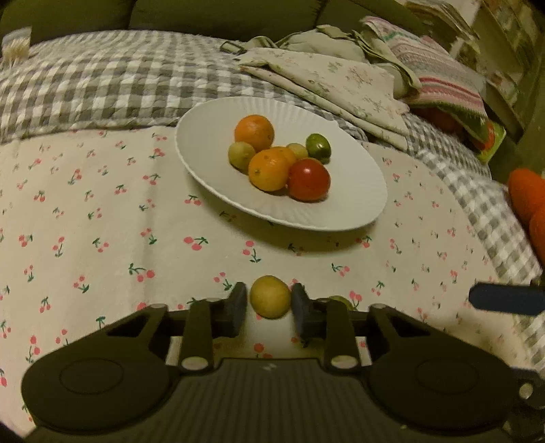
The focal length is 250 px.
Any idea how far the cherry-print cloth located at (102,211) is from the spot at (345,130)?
Somewhere around 0.30 meters.
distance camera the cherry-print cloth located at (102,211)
0.17 meters from the camera.
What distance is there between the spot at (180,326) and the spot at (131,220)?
About 0.12 meters, straight-line.
